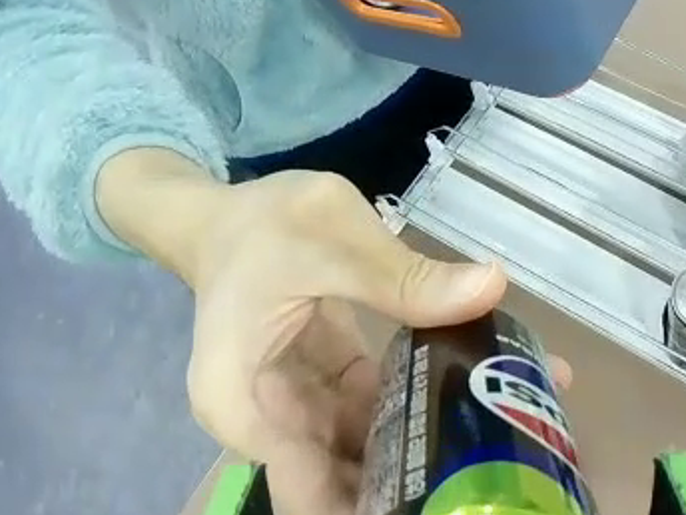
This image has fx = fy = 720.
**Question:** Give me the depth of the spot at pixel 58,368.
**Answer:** 1.861 m

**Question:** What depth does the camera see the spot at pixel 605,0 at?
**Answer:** 0.335 m

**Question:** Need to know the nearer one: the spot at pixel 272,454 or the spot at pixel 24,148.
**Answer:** the spot at pixel 272,454

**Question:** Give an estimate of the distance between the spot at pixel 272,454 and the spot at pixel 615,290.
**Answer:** 0.423 m

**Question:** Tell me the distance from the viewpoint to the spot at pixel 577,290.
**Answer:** 0.578 m

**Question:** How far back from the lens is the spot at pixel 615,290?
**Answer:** 0.567 m

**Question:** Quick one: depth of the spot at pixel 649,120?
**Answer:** 0.614 m

